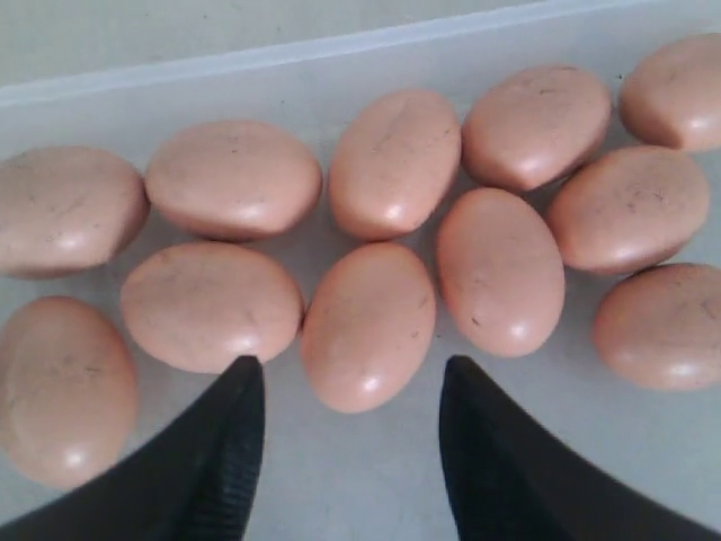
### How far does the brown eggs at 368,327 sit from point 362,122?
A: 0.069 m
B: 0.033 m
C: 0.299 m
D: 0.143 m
A: 0.069 m

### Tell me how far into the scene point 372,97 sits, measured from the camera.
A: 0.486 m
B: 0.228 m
B: 0.228 m

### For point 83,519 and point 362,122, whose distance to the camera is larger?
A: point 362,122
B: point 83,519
A: point 362,122

